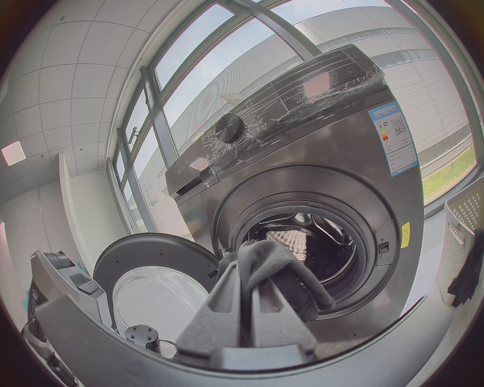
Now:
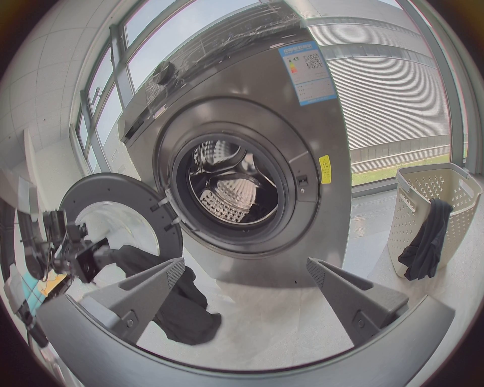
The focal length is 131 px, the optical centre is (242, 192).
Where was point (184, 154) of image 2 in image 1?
[256, 222]
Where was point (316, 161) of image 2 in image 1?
[399, 228]
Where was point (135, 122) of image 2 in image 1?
[192, 179]
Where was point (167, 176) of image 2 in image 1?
[228, 240]
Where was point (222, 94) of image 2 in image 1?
[311, 162]
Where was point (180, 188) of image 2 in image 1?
hidden
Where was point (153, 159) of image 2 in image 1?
[213, 221]
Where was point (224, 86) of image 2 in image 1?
[313, 152]
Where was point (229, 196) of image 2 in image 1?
hidden
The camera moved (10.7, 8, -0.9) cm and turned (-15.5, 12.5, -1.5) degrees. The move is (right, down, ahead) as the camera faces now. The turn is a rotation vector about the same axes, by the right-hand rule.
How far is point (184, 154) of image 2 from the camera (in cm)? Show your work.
Match in image 1: (256, 222)
Lens distortion: too large to triangulate
Depth ≈ 29.4 cm
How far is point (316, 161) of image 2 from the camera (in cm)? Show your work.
Match in image 1: (399, 228)
Lens distortion: too large to triangulate
Depth ≈ 21.5 cm
